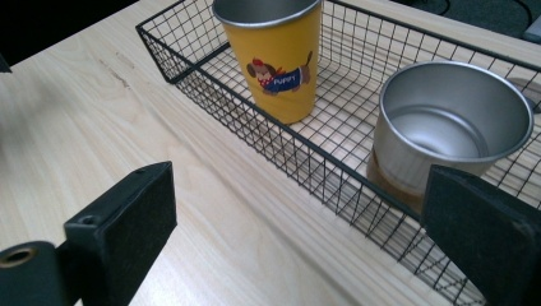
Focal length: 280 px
Question: Along the viewing direction, how far away is pixel [29, 154] in centimetres? Round it. Just the number.
Answer: 31

Question: From the camera's point of view, which is nearer: pixel [144, 264] or pixel [84, 171]?
Answer: pixel [144, 264]

Question: Say which is nearer to the lens: pixel [179, 88] or pixel [373, 120].
Answer: pixel [373, 120]

Question: what depth is pixel [251, 117] at
In centimetres, please. Round it. Just the number.
Answer: 29

Question: Looking at this photo, what's the depth of pixel [102, 114] in centimetres? Round it. Just the number.
Answer: 33

